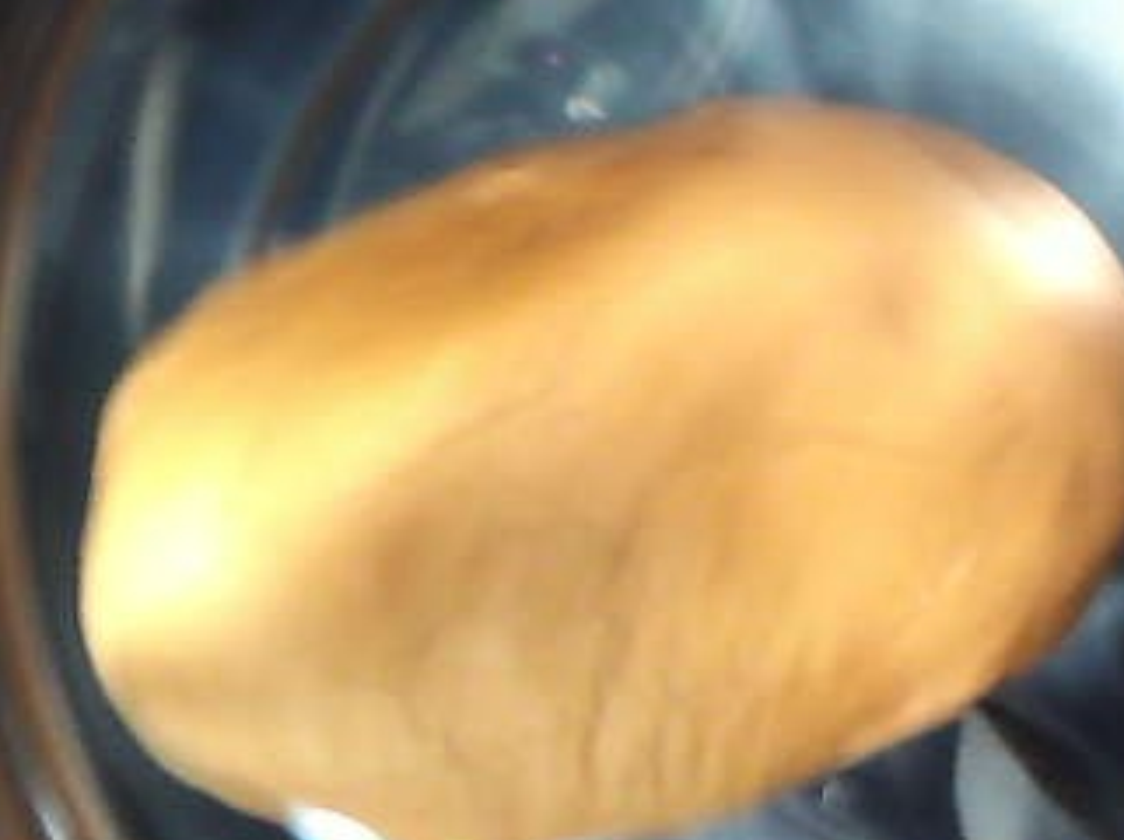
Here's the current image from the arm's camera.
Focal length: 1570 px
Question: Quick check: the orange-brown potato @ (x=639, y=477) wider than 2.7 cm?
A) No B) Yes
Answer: B)

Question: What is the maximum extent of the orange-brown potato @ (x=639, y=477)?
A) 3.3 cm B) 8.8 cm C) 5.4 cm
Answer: B)

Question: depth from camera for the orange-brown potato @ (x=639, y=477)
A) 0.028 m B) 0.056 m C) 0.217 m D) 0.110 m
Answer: D)

